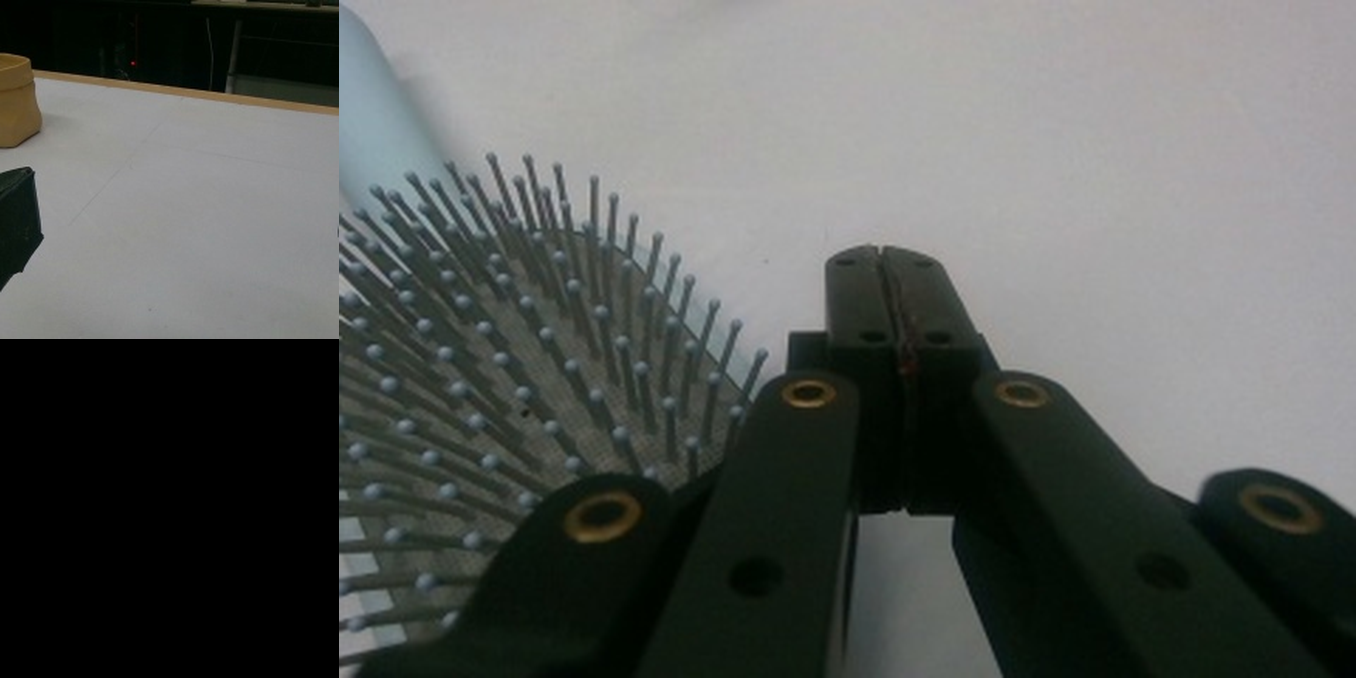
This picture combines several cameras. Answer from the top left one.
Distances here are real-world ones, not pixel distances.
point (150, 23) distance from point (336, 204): 173.1 centimetres.
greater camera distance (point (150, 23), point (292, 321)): Point (150, 23).
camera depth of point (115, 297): 16.3 centimetres.
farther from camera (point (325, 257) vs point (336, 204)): Point (336, 204).
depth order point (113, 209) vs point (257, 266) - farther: Point (113, 209).
